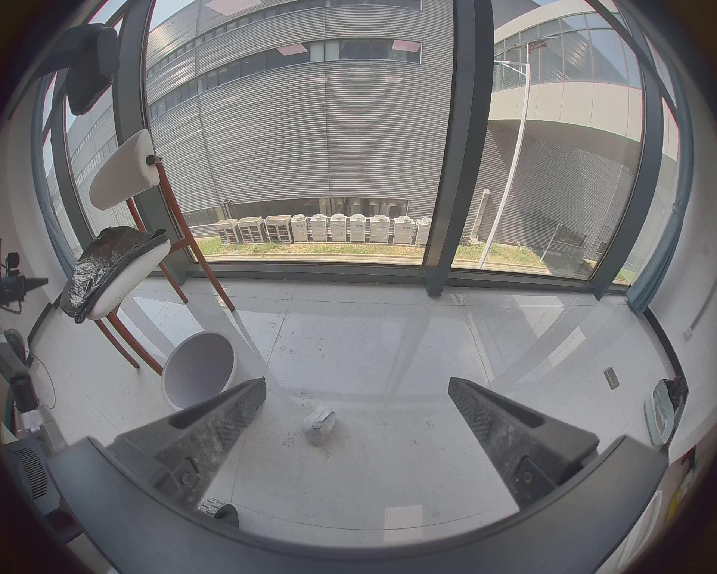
(1) closest to cam between point (328, 423) and point (220, 138)?
Solution: point (328, 423)
(2) closest to cam between point (368, 309) and point (306, 257)?
Solution: point (368, 309)
(3) closest to cam between point (306, 289) and point (354, 452)?
Solution: point (354, 452)
(4) In three-dimensional space, how far apart are point (354, 452) and point (406, 462), in centimetres?
Solution: roughly 14.4 cm
(5) What's the spatial distance between point (220, 138) and point (368, 309), in centimetres?
Solution: roughly 102.5 cm
